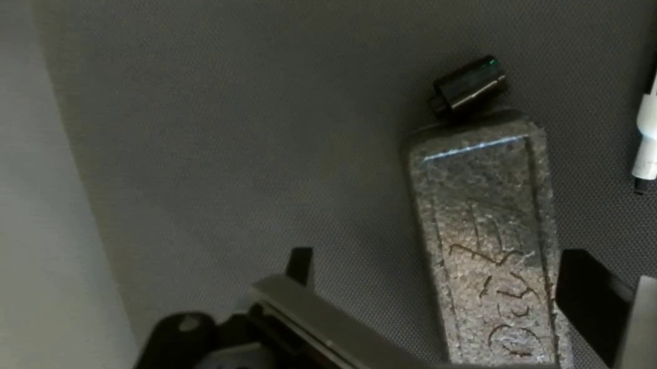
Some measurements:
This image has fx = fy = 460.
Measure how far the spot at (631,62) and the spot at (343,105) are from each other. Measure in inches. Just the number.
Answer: 4.4
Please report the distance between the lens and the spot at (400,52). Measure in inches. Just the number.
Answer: 7.2
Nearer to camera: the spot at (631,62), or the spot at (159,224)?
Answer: spot at (631,62)
